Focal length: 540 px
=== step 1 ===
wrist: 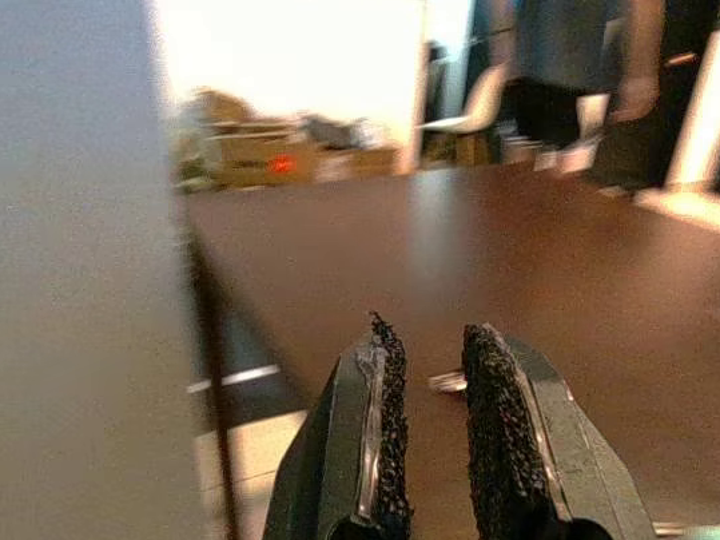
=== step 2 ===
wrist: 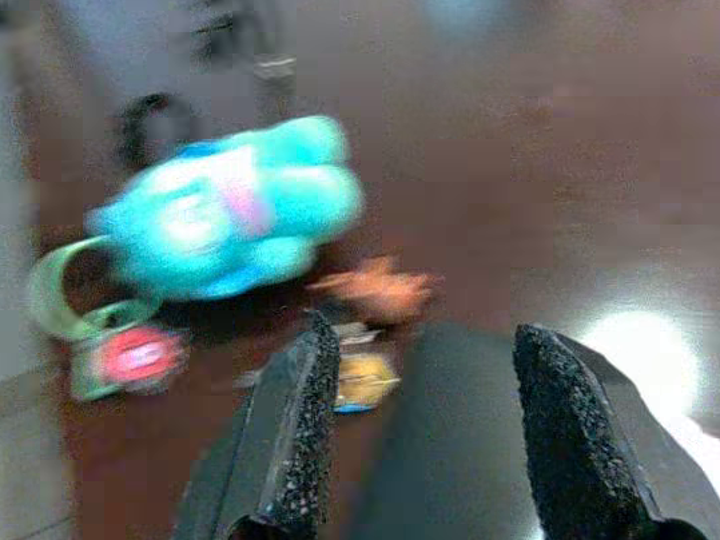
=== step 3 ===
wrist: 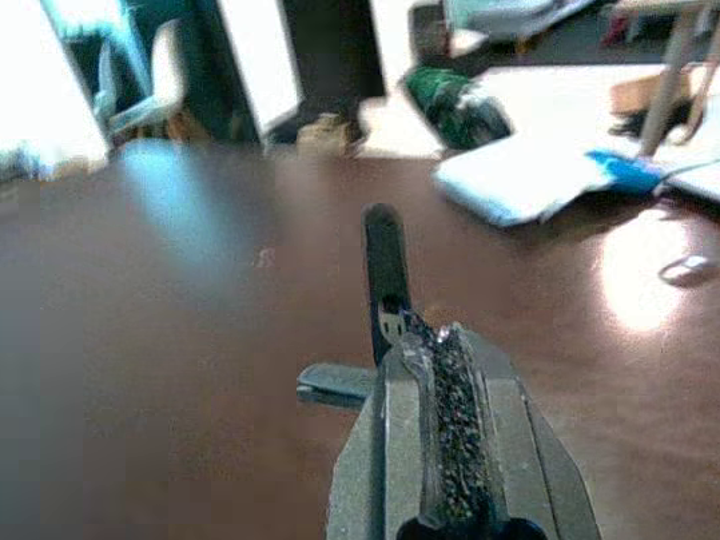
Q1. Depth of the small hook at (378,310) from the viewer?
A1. 5.0 inches

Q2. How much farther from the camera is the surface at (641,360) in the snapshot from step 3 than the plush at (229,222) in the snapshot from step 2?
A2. 3.7 inches

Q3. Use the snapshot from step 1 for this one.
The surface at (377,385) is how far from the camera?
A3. 3.3 inches

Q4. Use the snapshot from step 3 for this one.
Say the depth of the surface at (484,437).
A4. 3.0 inches

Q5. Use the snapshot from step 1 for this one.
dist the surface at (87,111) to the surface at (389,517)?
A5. 19.1 inches

